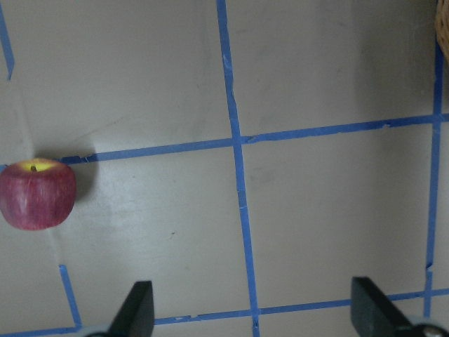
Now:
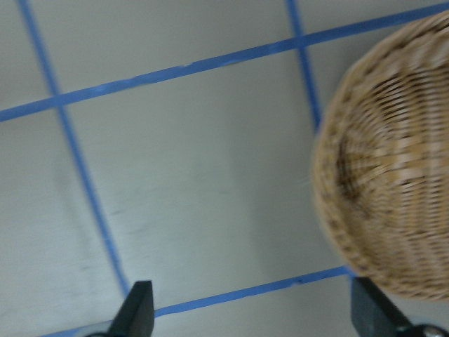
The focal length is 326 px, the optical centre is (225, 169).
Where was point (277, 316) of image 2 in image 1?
[383, 154]
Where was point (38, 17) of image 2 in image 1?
out of view
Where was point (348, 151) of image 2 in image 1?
out of view
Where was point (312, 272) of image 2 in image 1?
[423, 115]
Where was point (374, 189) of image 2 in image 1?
out of view
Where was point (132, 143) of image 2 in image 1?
out of view
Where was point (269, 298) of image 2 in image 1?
[379, 135]
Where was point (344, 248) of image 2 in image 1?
out of view
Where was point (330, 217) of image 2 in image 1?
out of view
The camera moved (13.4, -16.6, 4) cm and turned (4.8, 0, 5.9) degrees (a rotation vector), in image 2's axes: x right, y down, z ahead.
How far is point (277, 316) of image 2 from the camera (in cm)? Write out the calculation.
Match in image 1: (383, 154)
Lens distortion: small
With the camera's turn undone = (383, 154) rotated by (-4.8, 0, -5.9) degrees = (382, 165)
Parallax in y = 165 − 316 = -151 px
Pixels from centre = 165 − 169 = -4 px
Depth = (focal length × move down − pixels from centre × move ahead) ÷ parallax = (326 × (-16.6) − (-4) × 4) ÷ (-151) = (-5411.6 − (-16)) ÷ (-151) = -5395.6 ÷ (-151) = 35.7 cm
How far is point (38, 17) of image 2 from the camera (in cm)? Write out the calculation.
Match in image 1: out of view, so can't triangulate
Depth by eye ≈ 29.0 cm
